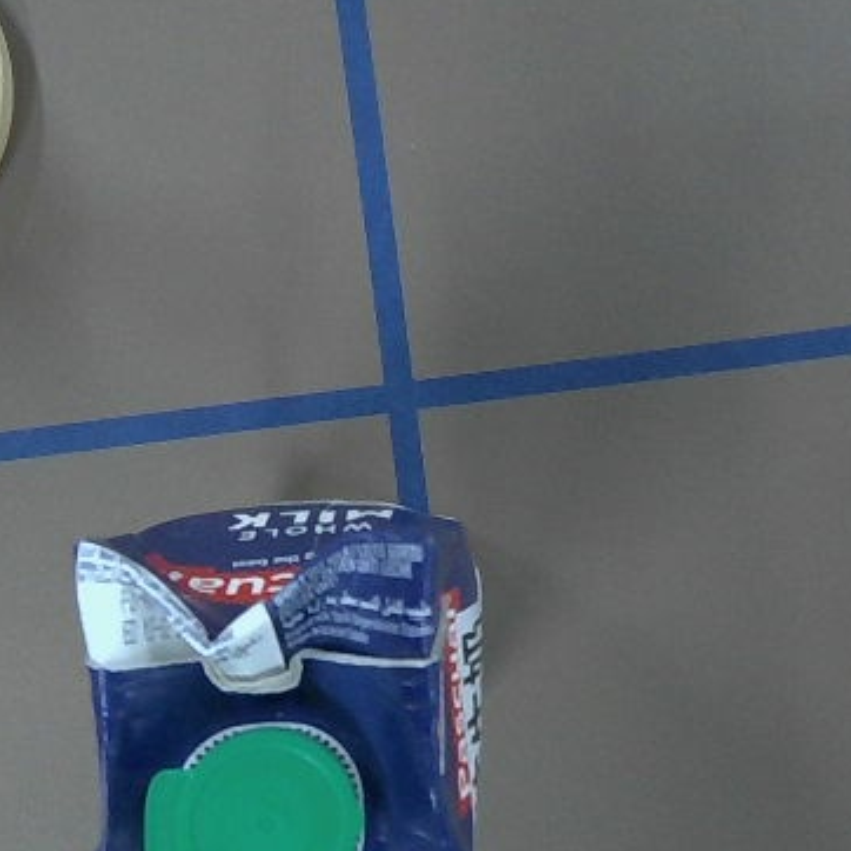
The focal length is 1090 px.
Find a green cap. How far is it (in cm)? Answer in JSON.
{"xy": [255, 833], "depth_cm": 18.4}
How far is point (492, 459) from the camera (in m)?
0.379
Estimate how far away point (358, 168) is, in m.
0.378
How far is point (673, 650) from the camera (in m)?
0.380
